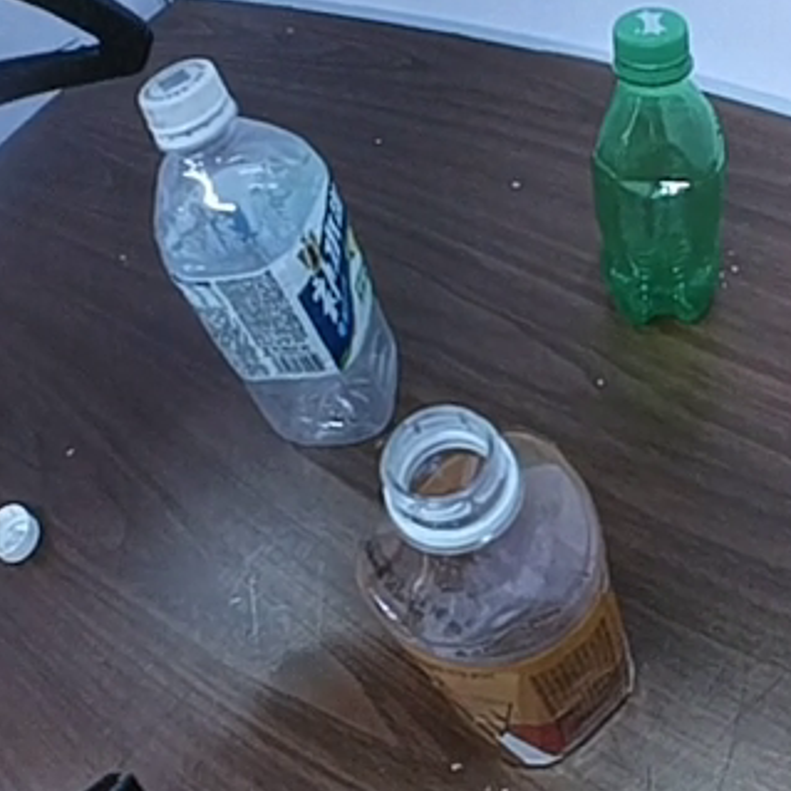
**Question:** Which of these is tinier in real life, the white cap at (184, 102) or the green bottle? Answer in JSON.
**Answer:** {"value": "white cap"}

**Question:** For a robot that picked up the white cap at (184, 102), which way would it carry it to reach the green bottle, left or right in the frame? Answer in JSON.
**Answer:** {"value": "right"}

